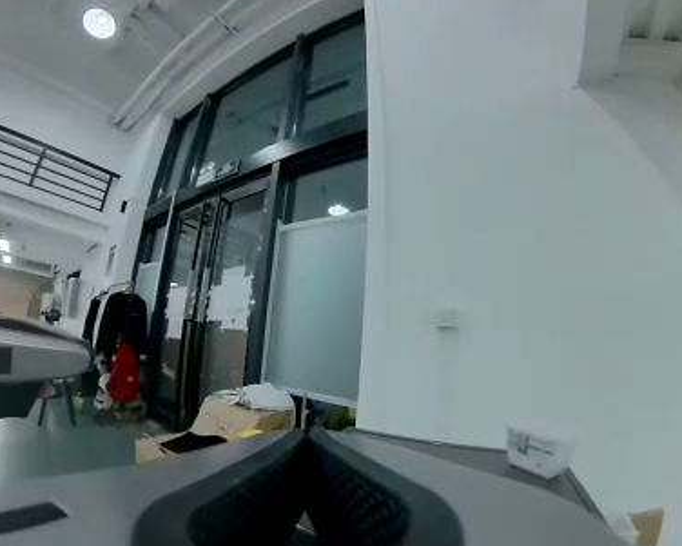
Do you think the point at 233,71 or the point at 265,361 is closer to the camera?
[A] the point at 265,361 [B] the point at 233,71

[A]

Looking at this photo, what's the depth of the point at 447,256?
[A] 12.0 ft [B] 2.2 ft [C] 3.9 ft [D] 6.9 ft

[C]

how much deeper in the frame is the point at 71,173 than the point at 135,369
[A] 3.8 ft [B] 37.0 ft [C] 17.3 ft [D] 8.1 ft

[A]

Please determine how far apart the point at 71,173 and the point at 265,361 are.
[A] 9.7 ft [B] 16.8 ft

[B]

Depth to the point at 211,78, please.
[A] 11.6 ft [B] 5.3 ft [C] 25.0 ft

[A]

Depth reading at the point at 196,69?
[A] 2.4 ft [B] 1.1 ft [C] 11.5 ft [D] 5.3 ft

[C]

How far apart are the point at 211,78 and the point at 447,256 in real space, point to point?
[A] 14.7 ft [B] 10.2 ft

[A]

